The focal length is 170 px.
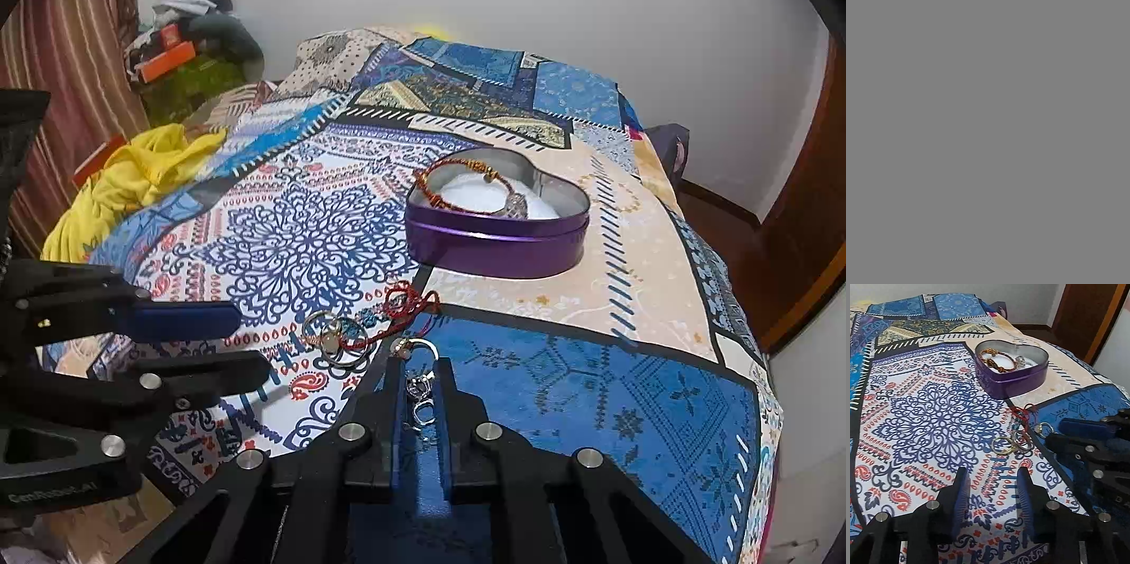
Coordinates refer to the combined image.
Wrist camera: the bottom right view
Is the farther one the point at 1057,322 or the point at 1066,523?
the point at 1057,322

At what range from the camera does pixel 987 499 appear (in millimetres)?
124

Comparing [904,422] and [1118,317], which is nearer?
[904,422]

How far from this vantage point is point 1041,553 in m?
0.093

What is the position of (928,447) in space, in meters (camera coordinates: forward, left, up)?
(0.152, 0.056, -0.021)

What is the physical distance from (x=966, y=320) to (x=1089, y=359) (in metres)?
0.931

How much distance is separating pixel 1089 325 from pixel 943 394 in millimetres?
1907

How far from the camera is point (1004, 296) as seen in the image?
1.370m

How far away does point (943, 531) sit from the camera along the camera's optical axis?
0.063 meters

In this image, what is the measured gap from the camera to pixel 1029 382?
0.196 metres

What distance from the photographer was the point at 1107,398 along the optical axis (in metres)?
0.203

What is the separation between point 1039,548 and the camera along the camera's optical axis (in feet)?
0.315

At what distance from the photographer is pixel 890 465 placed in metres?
0.116

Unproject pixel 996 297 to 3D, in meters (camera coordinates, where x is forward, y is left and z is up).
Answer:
(1.359, -0.057, 1.215)

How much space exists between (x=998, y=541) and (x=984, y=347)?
0.228 metres

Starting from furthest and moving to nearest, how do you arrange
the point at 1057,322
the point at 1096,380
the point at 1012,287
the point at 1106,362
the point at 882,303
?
the point at 1057,322 > the point at 1012,287 > the point at 1106,362 > the point at 882,303 > the point at 1096,380

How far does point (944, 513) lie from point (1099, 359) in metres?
1.327
